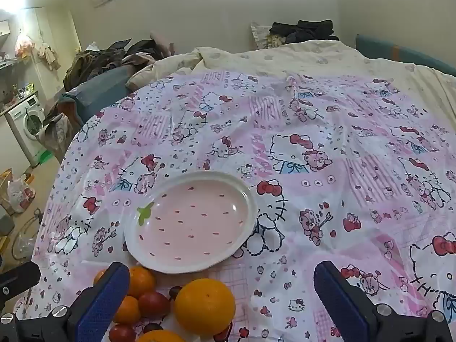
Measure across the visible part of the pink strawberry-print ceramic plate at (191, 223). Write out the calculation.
True size ~ 19.5 cm
Opposite edges: (126, 243), (255, 203)
Size in the image = sqrt((255 - 126)**2 + (243 - 203)**2) = 135 px
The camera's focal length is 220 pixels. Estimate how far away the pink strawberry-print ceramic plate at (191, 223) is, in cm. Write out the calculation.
Distance from the camera = focal length * true size / size in the image = 220 * 19.5 / 135 = 31.8 cm
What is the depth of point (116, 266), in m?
0.099
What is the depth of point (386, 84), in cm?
55.5
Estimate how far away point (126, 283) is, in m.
0.102
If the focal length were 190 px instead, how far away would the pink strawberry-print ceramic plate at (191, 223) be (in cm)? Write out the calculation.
Distance from the camera = focal length * true size / size in the image = 190 * 19.5 / 135 = 27.4 cm
